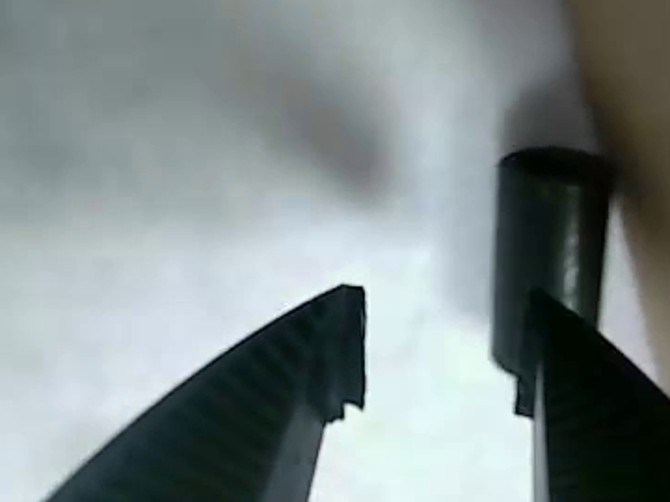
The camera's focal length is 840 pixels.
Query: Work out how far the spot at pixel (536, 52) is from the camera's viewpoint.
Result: 0.125 metres
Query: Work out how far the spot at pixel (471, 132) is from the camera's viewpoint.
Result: 0.131 metres
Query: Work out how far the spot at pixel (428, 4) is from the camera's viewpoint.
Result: 0.122 metres
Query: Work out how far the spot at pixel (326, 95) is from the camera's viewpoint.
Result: 0.128 metres
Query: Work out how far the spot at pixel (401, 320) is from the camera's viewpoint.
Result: 0.144 metres
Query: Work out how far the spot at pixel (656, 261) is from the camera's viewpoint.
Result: 0.127 metres
